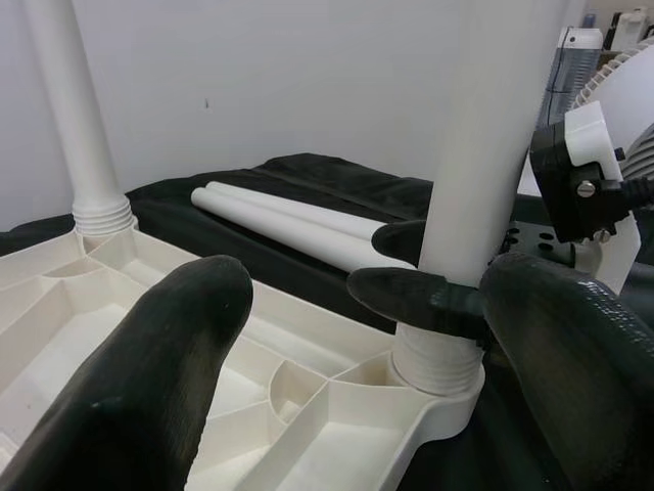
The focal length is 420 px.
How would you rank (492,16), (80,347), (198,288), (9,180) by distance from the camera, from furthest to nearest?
1. (9,180)
2. (80,347)
3. (492,16)
4. (198,288)

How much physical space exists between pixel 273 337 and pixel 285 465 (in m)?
0.114

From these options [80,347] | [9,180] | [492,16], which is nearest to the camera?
[492,16]

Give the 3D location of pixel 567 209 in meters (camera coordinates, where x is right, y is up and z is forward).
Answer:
(0.104, 0.015, 0.184)

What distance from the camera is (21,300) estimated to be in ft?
1.051

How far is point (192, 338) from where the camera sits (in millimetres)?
70

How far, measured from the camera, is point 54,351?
29.1 cm

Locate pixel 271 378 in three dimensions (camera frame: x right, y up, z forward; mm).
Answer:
(-38, -86, 265)

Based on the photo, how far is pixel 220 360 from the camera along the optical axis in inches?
3.30

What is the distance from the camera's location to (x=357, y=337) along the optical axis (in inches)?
11.60

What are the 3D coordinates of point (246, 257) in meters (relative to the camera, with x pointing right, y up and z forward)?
(-0.088, -0.015, 0.436)

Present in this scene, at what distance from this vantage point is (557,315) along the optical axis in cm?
7.4

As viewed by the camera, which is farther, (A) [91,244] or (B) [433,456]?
(A) [91,244]

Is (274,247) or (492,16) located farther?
(274,247)

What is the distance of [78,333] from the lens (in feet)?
1.007

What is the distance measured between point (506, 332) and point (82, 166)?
0.420m

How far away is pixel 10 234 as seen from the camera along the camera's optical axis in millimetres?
428

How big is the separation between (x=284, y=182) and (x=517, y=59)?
0.501 metres

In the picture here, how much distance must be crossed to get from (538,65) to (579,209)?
0.065m

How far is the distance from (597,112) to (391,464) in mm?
191

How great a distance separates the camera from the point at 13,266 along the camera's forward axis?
353mm

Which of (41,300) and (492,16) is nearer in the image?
(492,16)

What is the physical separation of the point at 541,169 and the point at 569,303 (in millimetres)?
125
